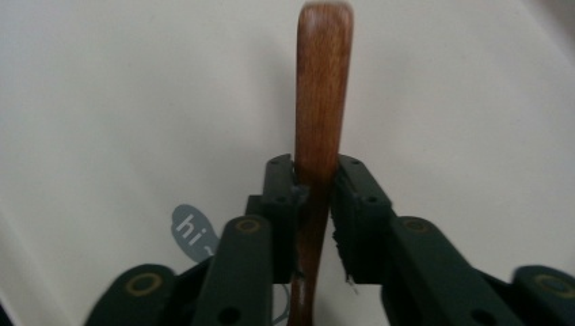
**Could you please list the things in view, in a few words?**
Brown wooden stick, black gripper fingers, white surface, grey printed mark

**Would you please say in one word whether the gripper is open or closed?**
Closed

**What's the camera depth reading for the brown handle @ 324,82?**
8.0 centimeters.

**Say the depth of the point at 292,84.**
13.2 centimeters.

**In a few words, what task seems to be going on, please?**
Gripping a wooden handle

